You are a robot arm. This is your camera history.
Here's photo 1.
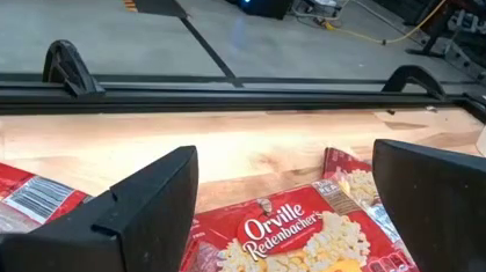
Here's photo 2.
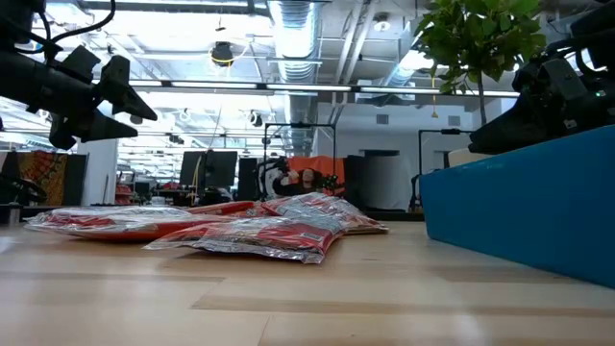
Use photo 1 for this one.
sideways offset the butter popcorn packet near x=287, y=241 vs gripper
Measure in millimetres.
Approximately 16 mm to the right.
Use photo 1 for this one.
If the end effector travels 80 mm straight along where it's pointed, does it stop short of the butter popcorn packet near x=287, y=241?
Yes
